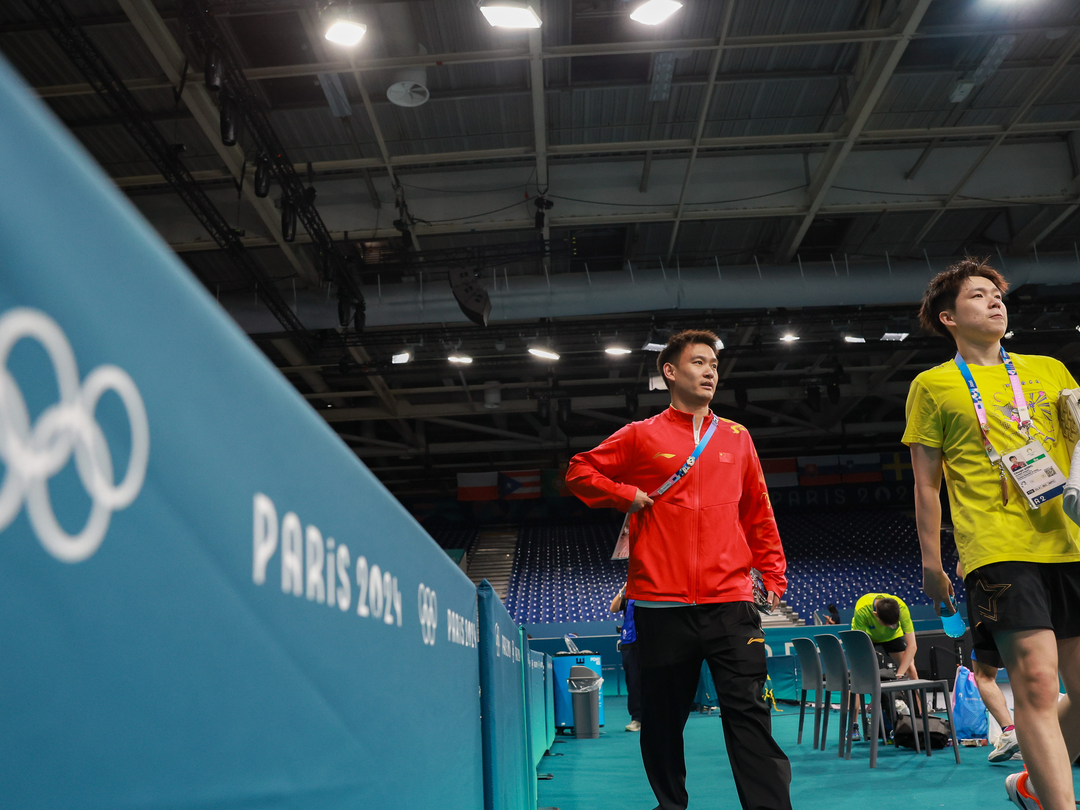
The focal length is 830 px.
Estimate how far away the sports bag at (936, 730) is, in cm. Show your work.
Edges: (894, 731), (949, 734)
Physical size ≈ 35.4 cm
Size in the image = sqrt((949 - 894)^2 + (734 - 731)^2) = 55 px
Depth = focal length * physical size / size in the image = 830 * 35.4 / 55 = 534.2 cm
